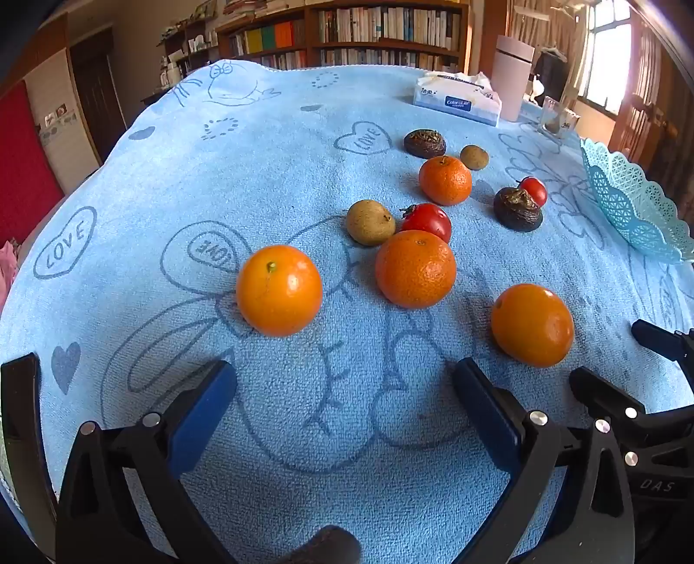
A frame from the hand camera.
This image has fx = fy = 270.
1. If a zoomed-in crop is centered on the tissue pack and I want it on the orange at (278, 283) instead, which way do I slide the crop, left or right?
left
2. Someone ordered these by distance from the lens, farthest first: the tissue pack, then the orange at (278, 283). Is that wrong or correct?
correct
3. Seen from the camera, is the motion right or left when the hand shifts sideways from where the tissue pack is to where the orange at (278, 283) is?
left
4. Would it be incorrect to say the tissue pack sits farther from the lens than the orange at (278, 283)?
no
